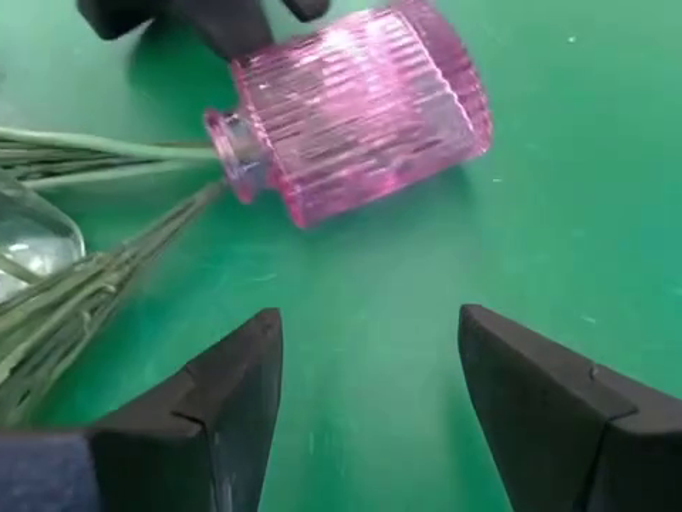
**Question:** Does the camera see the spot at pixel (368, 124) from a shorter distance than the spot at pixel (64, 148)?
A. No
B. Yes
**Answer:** B.

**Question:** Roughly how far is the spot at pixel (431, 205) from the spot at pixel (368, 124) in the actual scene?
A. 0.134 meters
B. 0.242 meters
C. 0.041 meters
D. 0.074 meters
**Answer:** C.

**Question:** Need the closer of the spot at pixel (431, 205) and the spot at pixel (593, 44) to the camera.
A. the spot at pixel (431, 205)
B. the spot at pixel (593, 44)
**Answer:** A.

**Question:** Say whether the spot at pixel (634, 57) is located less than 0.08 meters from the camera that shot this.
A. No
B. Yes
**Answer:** A.

